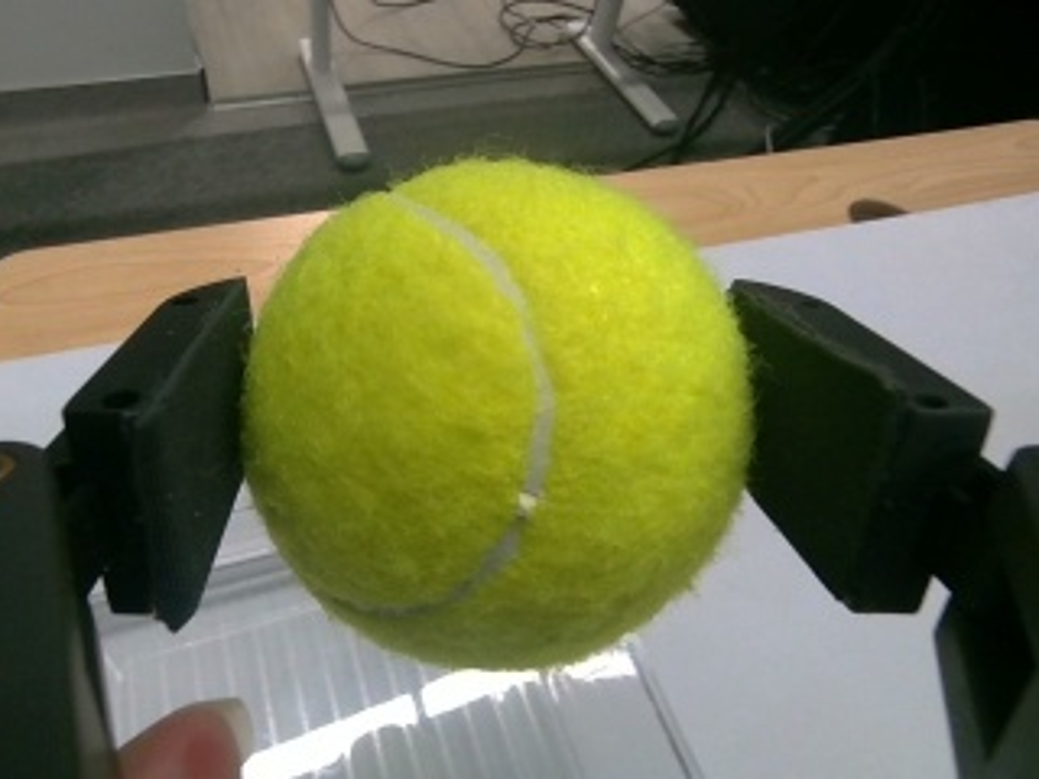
### Estimate the fuzzy yellow tennis ball's real width, not how big it looks in the image. Round it.
Roughly 7 centimetres.

### Estimate the distance between the camera and the fuzzy yellow tennis ball. Round it.
Roughly 8 centimetres.

